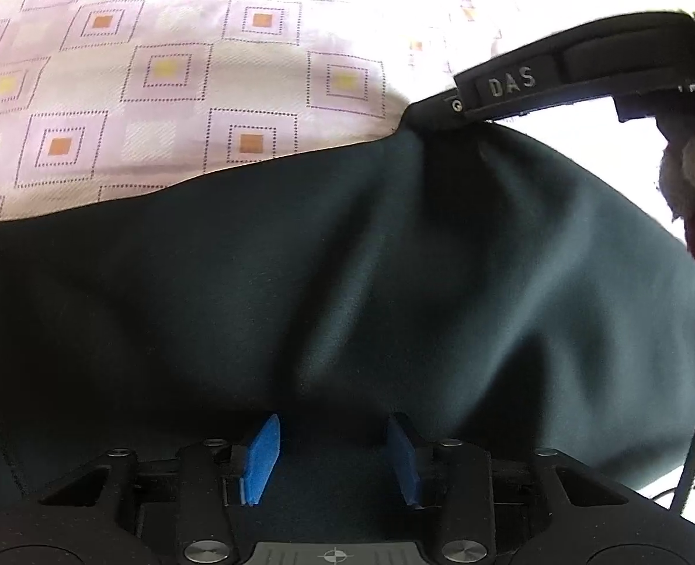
- Guess how far the point at [242, 405] is from the lens. [cm] Answer in a sentence.
- The camera is separated from the point at [242, 405] by 14.3cm.
- How far is the point at [242, 405] located from the point at [56, 439]? [cm] Answer in a sentence.
- From the point at [242, 405] to the point at [56, 439] it is 7.4cm.
- Estimate depth: the point at [139, 491]. [cm] Answer in a sentence.
- The image puts the point at [139, 491] at a depth of 8.3cm.
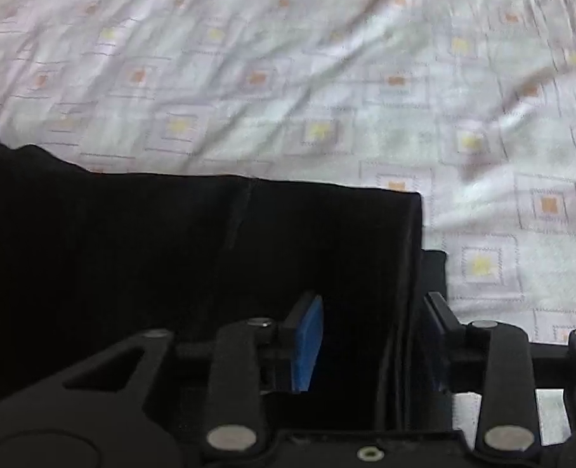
- Guess how far the point at [37, 62] is from the lens. [cm] Answer in a sentence.
- The camera is separated from the point at [37, 62] by 31.7cm.
- How far is the point at [525, 414] located from the point at [514, 78]? [cm] Answer in a sentence.
- From the point at [525, 414] to the point at [514, 78] it is 26.9cm.
- Estimate depth: the point at [274, 132]. [cm] Answer in a sentence.
- The image puts the point at [274, 132] at a depth of 26.6cm.
